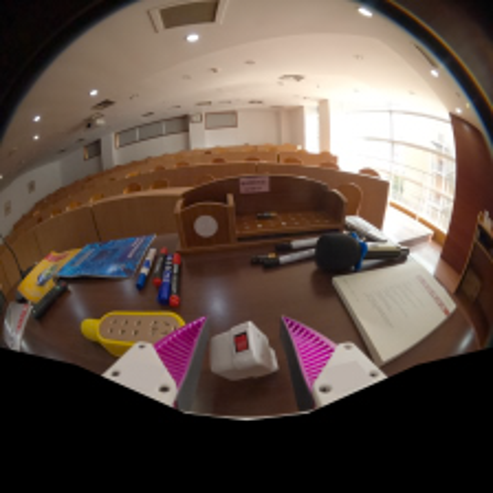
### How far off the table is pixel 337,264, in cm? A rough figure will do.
2 cm.

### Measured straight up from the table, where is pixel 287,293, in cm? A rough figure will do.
0 cm.

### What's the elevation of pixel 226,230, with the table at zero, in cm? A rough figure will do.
5 cm.

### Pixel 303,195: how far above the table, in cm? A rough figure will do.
9 cm.

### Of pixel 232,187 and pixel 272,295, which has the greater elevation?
Pixel 232,187.

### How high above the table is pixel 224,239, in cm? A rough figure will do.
2 cm.

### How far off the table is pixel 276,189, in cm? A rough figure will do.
10 cm.

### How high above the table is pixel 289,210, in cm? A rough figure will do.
4 cm.

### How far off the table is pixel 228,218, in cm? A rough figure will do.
7 cm.

